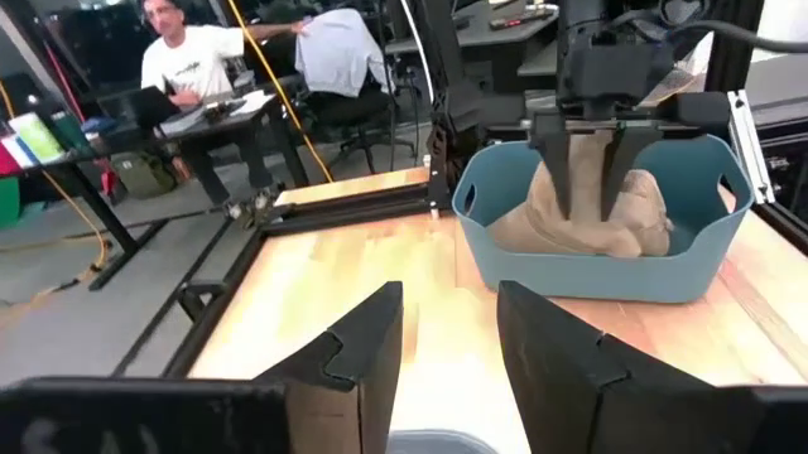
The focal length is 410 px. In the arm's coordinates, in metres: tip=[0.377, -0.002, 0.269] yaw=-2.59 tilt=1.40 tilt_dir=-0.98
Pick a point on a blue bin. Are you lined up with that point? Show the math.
Blue bin: at (594, 262)
Going straight down, the gripper lands: below the picture
Gap right in the picture ≈ 0.137 m
Gap up in the picture ≈ 0.248 m
Picture right, in the arm's axes = (cos(yaw), sin(yaw)) = (cos(-2.59), sin(-2.59)) = (-0.852, -0.524)
Picture up, in the arm's axes = (-sin(yaw), cos(yaw)) = (0.524, -0.852)
Move = gap right × picture right + gap up × picture up = 0.137 × (-0.852, -0.524) + 0.248 × (0.524, -0.852) = (0.013, -0.283) m
Goal = tip + move = (0.377, -0.002) + (0.013, -0.283) = (0.390, -0.285) m
Length of the move = √(0.013² + (-0.283)²) = 0.283 m
Lined up (within 0.02 m)? 0.283 ≥ 0.02, so no
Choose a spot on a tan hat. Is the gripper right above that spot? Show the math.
Tan hat: at (620, 221)
Going straight down, the gripper lands: below the picture
Gap right in the picture ≈ 0.162 m
Gap up in the picture ≈ 0.250 m
Picture right, in the arm's axes = (cos(yaw), sin(yaw)) = (cos(-2.59), sin(-2.59)) = (-0.852, -0.524)
Picture up, in the arm's axes = (-sin(yaw), cos(yaw)) = (0.524, -0.852)
Move = gap right × picture right + gap up × picture up = 0.162 × (-0.852, -0.524) + 0.250 × (0.524, -0.852) = (-0.007, -0.298) m
Goal = tip + move = (0.377, -0.002) + (-0.007, -0.298) = (0.370, -0.300) m
Length of the move = √((-0.007)² + (-0.298)²) = 0.298 m
Lined up (within 0.02 m)? 0.298 ≥ 0.02, so no
